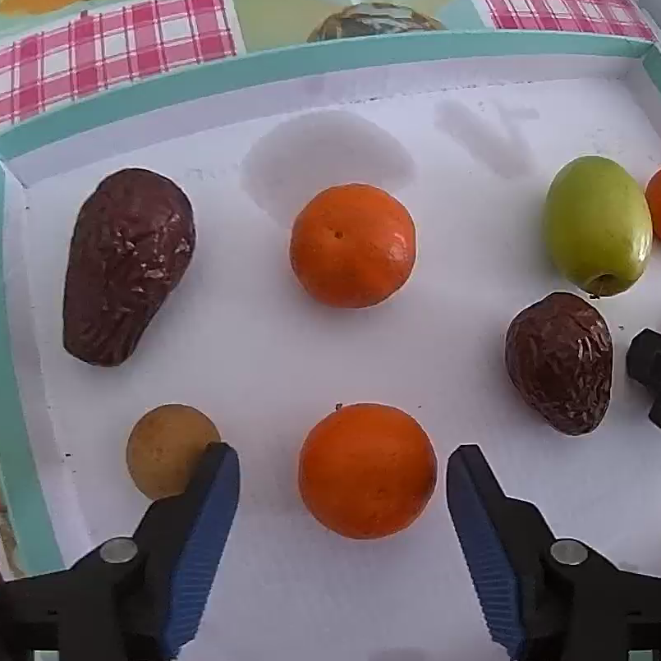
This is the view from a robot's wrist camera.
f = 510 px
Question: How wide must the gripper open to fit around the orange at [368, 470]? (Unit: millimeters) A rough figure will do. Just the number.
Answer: 34

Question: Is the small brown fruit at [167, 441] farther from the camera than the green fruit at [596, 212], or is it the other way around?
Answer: green fruit

